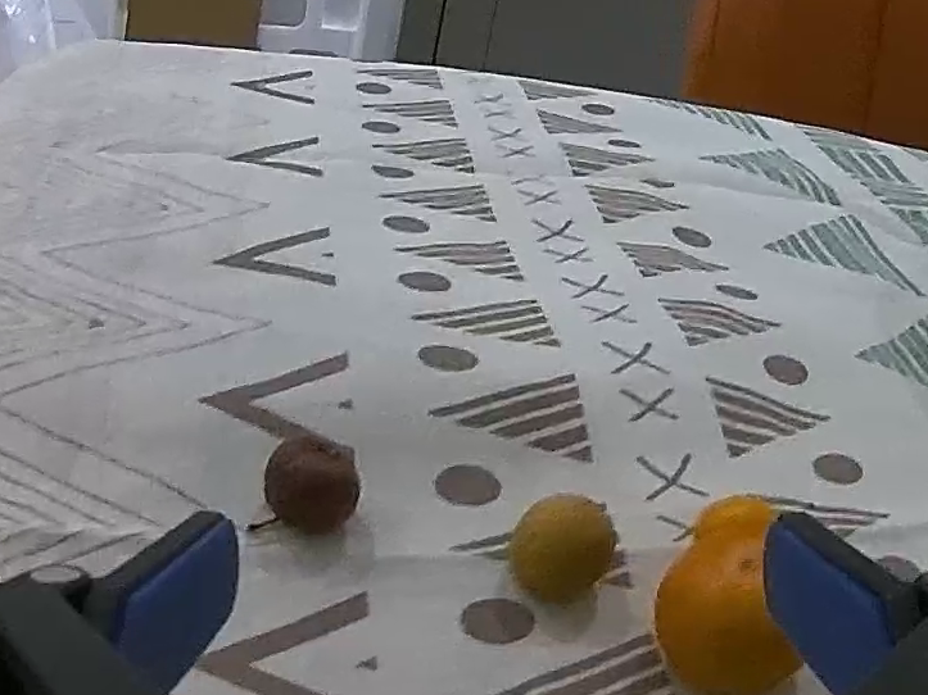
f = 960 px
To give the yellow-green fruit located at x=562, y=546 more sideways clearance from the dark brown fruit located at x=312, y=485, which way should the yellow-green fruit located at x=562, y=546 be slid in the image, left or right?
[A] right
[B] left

A

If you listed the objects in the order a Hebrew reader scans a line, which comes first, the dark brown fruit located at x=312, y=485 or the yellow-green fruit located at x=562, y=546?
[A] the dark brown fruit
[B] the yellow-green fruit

B

